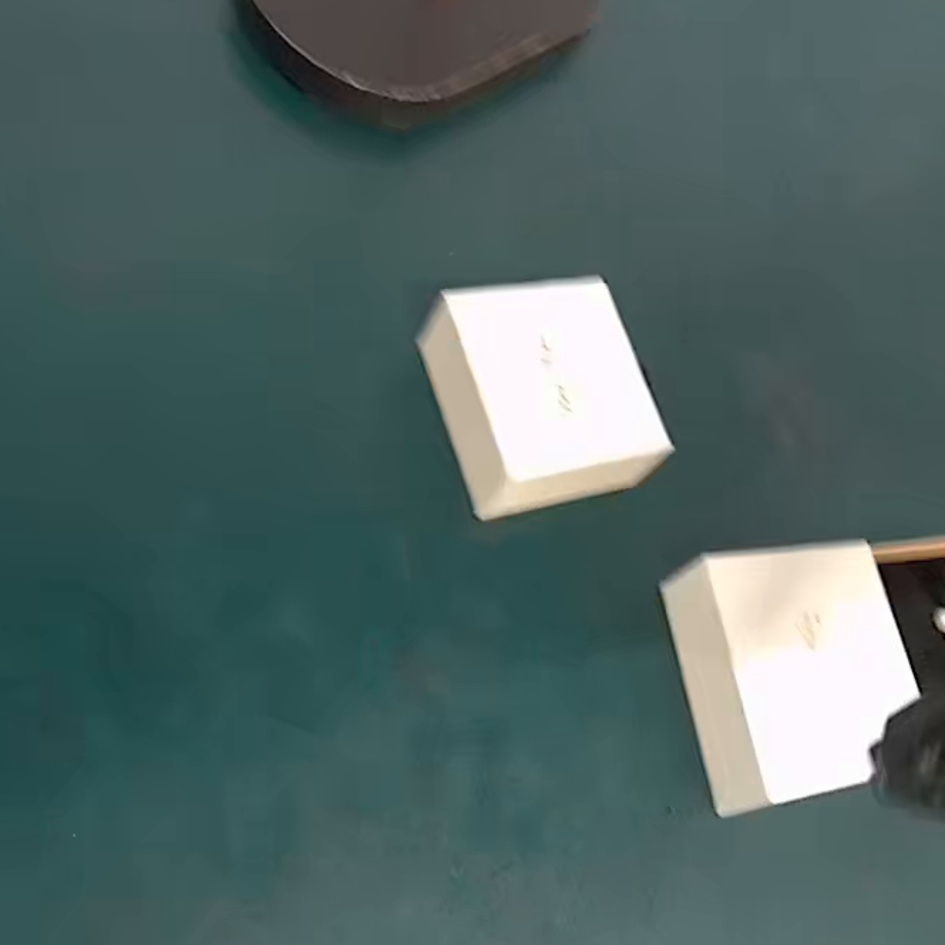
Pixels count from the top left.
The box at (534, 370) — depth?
0.380 meters
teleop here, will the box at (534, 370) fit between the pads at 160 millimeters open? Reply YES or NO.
YES
